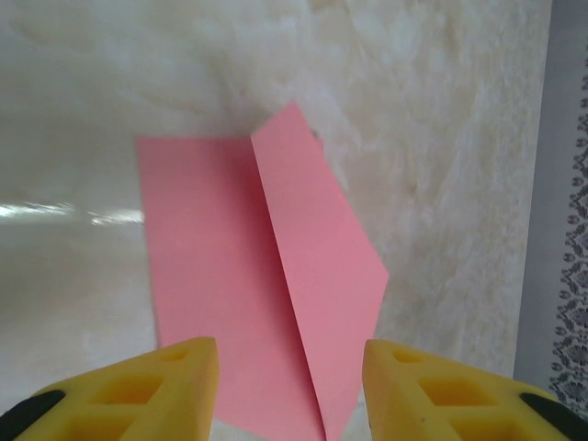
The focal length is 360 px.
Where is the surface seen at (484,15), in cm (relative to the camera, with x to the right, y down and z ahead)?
(18.1, -19.2, 32.9)

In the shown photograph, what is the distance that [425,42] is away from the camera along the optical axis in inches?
10.05

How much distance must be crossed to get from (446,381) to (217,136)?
11.3 cm

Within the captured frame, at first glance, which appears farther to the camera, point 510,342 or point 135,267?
point 510,342

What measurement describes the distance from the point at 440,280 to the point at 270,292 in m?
0.202

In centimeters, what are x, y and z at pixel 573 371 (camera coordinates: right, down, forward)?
(45.1, 23.4, 56.5)

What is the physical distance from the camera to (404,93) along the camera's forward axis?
24.1 centimetres

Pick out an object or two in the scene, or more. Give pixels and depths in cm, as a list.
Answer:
- paper [266,276]: 16.8 cm

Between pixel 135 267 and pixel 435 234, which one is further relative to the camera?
pixel 435 234

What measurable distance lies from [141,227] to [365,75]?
0.153m

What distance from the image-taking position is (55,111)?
0.338 feet

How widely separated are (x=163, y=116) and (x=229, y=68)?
1.40 inches

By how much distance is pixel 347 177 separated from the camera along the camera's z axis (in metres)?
0.204

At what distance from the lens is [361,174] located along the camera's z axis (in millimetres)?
214

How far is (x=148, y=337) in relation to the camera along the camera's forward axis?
13.0 cm

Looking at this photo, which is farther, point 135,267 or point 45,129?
point 135,267

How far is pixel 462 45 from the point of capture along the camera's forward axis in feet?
0.985

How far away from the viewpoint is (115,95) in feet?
0.375
